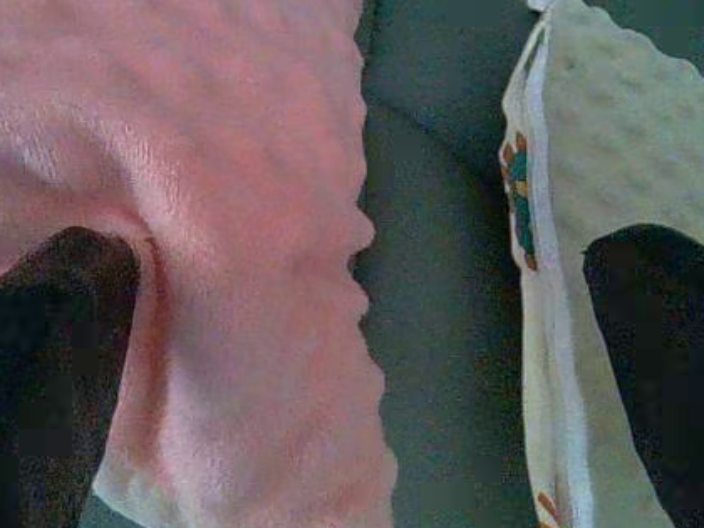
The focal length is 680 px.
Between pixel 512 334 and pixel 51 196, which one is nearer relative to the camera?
pixel 51 196

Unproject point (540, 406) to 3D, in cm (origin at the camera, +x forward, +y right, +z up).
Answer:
(22.7, 6.1, -4.6)

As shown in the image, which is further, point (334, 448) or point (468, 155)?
point (468, 155)

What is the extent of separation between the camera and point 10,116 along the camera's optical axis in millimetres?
93

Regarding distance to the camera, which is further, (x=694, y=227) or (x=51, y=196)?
(x=694, y=227)

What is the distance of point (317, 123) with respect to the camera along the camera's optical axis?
0.155 metres

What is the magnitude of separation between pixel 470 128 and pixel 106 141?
228mm

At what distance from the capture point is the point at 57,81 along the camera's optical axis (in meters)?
0.100

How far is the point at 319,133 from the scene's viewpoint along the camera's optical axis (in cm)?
15.2

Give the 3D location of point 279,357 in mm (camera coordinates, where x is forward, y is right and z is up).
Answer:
(113, -12, -15)

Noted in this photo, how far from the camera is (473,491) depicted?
221 millimetres

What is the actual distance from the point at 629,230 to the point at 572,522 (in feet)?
0.436

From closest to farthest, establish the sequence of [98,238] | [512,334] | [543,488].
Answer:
[98,238] < [543,488] < [512,334]

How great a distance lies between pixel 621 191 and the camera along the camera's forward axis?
0.806 ft

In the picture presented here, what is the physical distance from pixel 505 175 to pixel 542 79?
0.137 feet

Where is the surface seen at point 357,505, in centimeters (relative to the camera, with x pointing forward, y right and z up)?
(13.3, 0.1, -4.6)

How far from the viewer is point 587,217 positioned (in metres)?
0.238

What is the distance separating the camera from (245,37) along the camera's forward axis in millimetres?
149

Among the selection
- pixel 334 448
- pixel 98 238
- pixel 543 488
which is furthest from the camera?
pixel 543 488

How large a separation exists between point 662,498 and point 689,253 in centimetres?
3.1

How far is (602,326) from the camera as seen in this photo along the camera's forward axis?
10.4 centimetres

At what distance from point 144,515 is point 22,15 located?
0.089 metres

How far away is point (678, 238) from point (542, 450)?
0.144 metres
